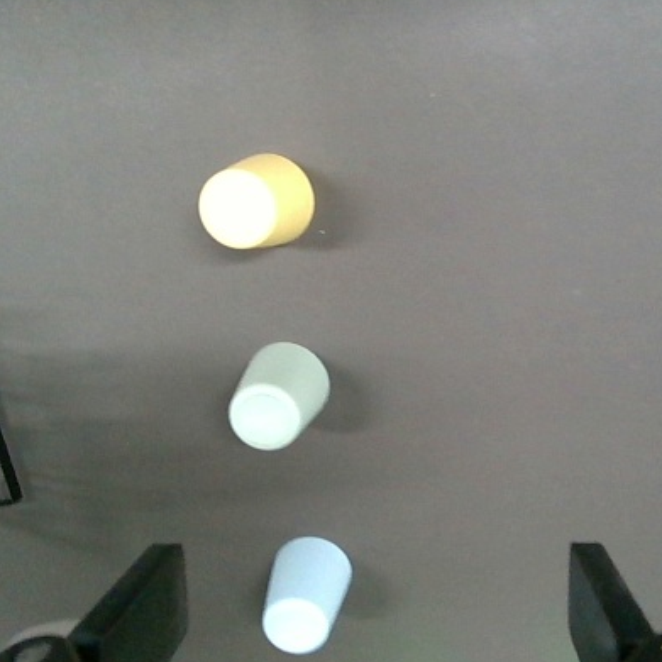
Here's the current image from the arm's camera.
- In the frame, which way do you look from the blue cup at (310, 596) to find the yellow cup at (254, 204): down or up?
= up
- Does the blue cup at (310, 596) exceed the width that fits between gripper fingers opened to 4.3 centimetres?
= Yes.
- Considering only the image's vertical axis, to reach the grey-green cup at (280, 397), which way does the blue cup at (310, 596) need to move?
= up
